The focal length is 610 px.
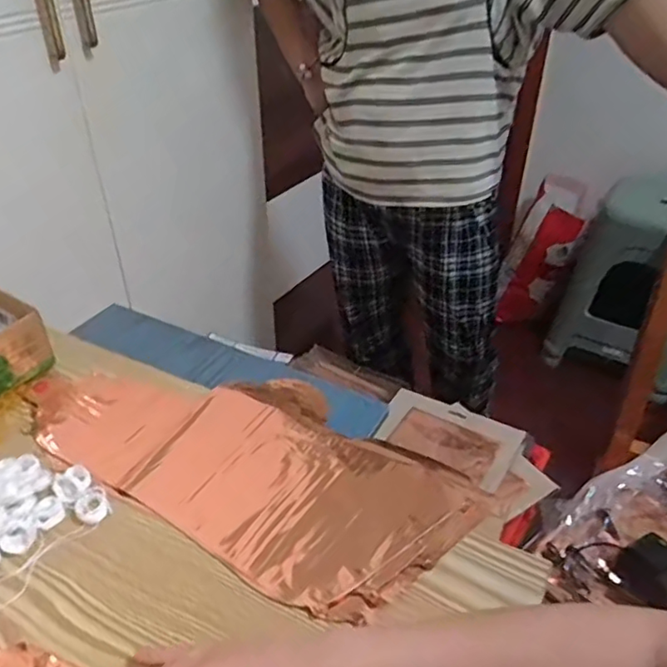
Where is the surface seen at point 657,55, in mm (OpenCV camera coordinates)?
(439, -377, 822)

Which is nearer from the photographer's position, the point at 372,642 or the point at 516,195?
the point at 372,642

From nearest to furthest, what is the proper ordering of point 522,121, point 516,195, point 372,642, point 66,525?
point 372,642 → point 66,525 → point 522,121 → point 516,195

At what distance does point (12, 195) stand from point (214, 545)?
2.379 feet

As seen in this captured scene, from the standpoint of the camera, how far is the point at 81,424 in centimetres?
59.3

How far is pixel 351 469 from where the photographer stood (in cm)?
54.5

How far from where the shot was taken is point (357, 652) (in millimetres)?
365

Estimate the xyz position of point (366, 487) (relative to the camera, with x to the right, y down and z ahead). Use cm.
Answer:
(2.9, 13.6, 53.3)

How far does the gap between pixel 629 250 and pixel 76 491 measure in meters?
1.593

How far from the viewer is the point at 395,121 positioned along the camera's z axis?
105.0 centimetres

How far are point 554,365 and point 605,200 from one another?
0.551 metres

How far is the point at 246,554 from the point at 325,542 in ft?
0.207

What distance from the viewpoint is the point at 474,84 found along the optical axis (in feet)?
3.413

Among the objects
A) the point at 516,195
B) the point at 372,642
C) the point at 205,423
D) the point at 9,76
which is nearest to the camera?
the point at 372,642

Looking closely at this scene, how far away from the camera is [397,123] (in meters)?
1.051

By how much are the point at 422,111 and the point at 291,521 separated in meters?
0.789

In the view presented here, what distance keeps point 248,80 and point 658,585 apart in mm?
1229

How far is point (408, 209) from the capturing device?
1070 millimetres

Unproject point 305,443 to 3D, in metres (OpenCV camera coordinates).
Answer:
(-0.027, 0.105, 0.579)

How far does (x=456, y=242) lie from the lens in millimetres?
1119

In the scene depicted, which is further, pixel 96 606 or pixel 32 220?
pixel 32 220

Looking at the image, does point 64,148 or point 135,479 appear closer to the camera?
point 135,479

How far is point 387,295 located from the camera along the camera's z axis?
126.5 centimetres
